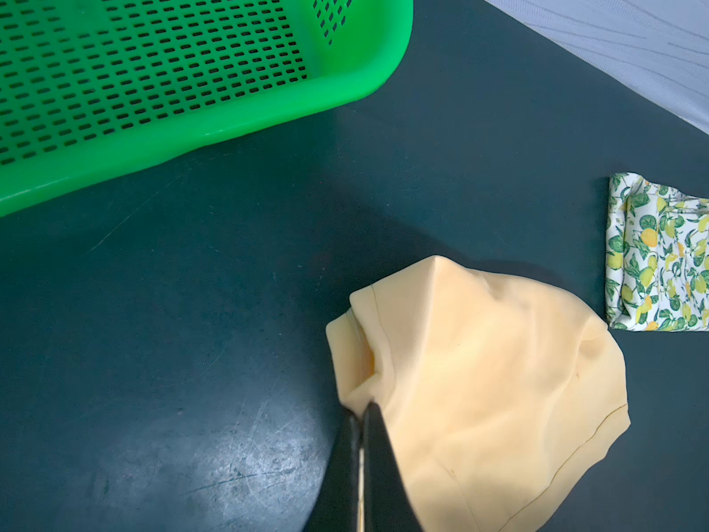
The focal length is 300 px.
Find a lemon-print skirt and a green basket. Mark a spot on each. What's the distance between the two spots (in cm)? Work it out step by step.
Lemon-print skirt: pixel (662, 233), depth ≈ 36.4 cm
Green basket: pixel (83, 89), depth ≈ 20.4 cm
Gap in the image plane ≈ 56.7 cm
Depth gap = 36.4 - 20.4 = 16.0 cm
Distance = √(gap in the image plane² + depth gap²) = √(56.7² + 16.0²) = 58.9 cm
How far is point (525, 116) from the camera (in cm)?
34.2
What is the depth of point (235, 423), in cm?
23.7
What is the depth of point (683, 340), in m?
0.43
